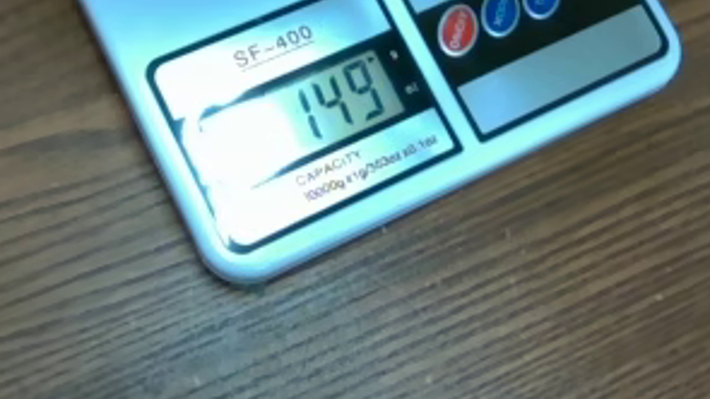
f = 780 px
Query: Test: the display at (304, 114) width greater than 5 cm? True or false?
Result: False.
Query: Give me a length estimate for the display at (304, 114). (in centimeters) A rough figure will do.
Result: 6 cm, roughly.
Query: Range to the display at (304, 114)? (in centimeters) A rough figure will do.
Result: Maybe 21 cm.
